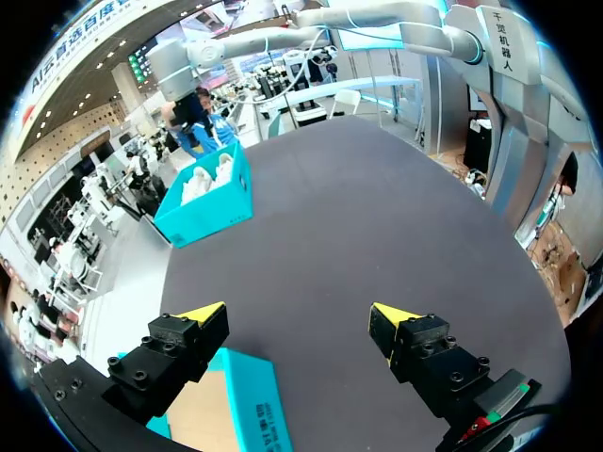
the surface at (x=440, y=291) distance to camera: 296 millimetres
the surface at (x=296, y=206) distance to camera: 568 millimetres
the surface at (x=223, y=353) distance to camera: 198 millimetres
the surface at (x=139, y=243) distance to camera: 951 millimetres
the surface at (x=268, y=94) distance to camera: 4088 millimetres
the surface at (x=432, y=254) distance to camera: 350 millimetres
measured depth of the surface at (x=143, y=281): 860 millimetres
